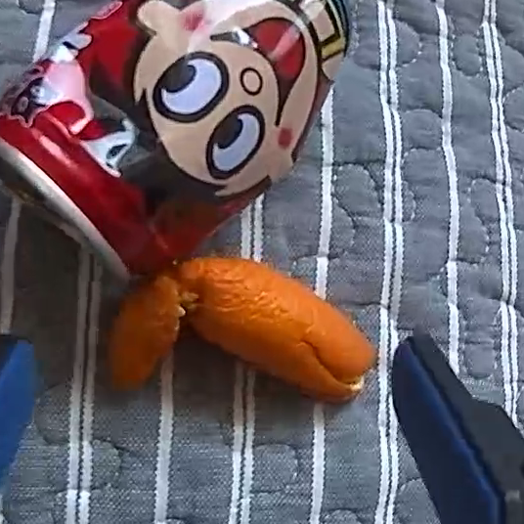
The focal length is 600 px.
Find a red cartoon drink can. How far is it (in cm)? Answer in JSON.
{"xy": [186, 96], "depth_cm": 11.8}
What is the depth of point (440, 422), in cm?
8.5
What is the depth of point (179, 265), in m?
0.132
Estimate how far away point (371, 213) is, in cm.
17.1
